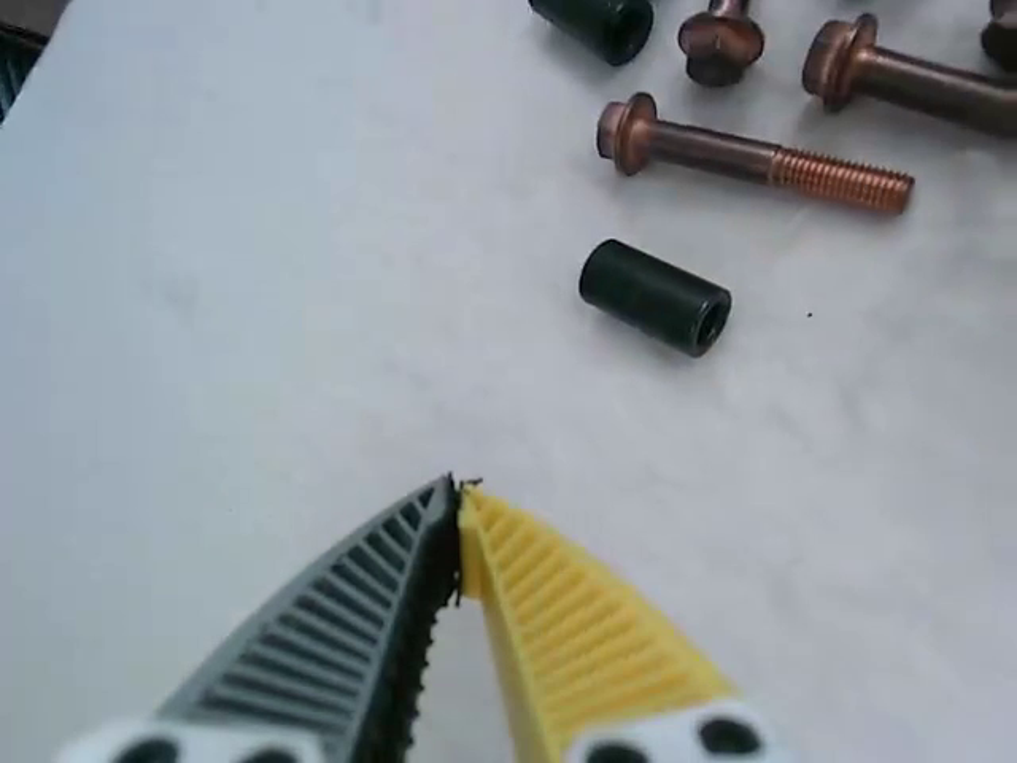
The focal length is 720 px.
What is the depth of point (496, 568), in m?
0.110
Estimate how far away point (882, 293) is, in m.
0.165
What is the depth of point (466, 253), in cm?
23.6
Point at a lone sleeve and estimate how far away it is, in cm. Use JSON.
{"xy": [655, 298], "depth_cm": 17.7}
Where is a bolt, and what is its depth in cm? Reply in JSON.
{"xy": [749, 154], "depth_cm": 17.8}
